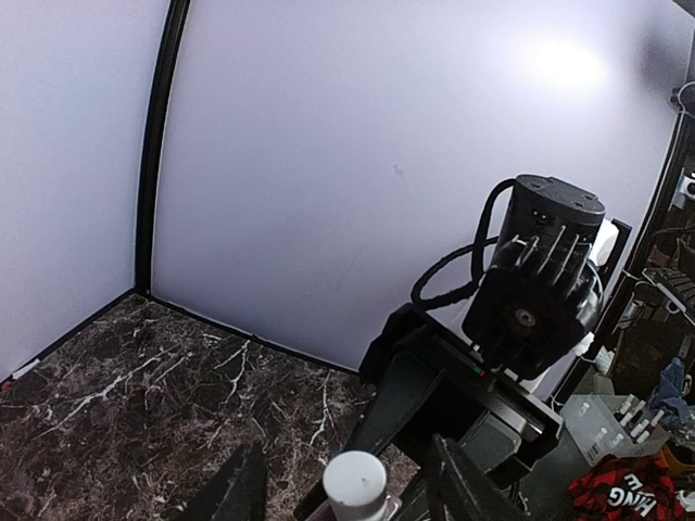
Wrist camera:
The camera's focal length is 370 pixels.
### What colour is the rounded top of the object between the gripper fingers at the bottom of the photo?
It is white.

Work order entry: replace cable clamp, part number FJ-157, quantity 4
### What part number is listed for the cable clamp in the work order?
FJ-157

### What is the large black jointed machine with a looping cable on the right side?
It is a robot arm with a gripper.

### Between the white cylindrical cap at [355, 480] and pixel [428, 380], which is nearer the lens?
Between pixel [428, 380] and the white cylindrical cap at [355, 480], the one closer to the camera is the white cylindrical cap at [355, 480].

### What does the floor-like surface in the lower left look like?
Dark brown marble pattern with pale veins

